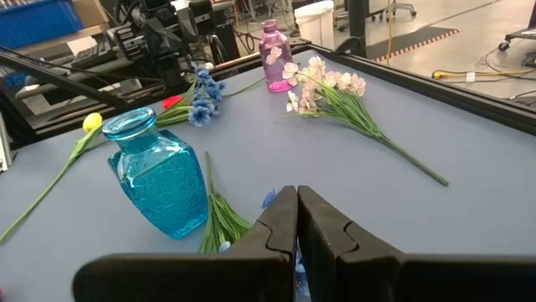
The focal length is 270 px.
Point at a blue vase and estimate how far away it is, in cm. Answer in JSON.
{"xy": [155, 164], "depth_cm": 24.3}
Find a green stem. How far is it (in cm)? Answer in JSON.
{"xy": [237, 93], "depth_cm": 63.8}
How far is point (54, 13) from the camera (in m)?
1.79
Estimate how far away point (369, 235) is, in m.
0.07
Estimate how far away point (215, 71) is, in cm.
78.9
